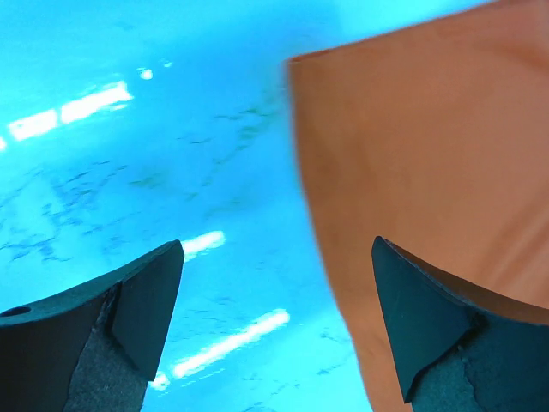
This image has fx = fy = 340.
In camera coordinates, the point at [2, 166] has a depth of 5.5 inches.
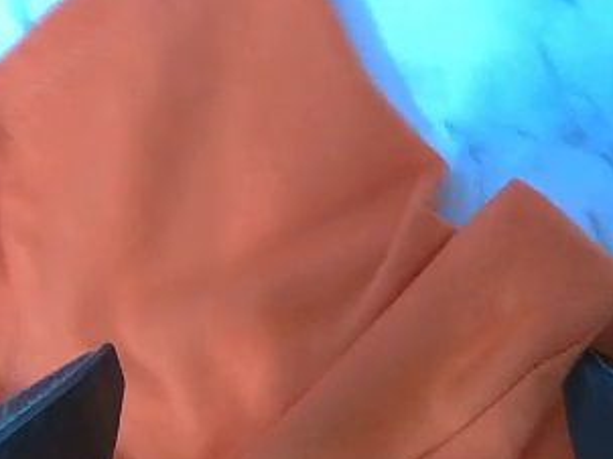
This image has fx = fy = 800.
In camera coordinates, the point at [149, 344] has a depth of 7.3 inches.
